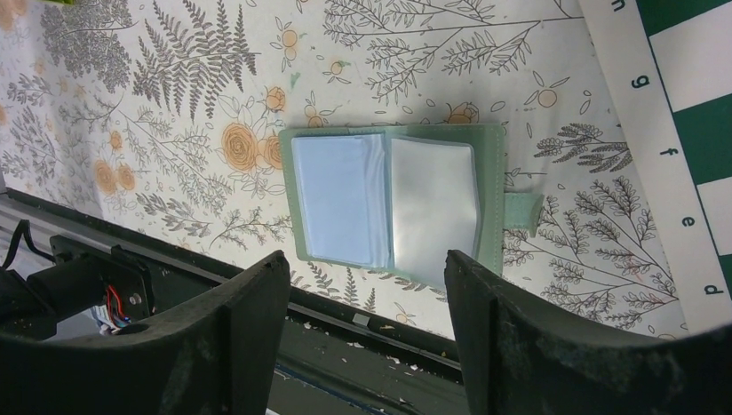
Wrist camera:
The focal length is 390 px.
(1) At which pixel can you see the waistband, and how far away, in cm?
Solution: I'd need a view that shows the waistband, and this one doesn't.
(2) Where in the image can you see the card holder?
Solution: (393, 202)
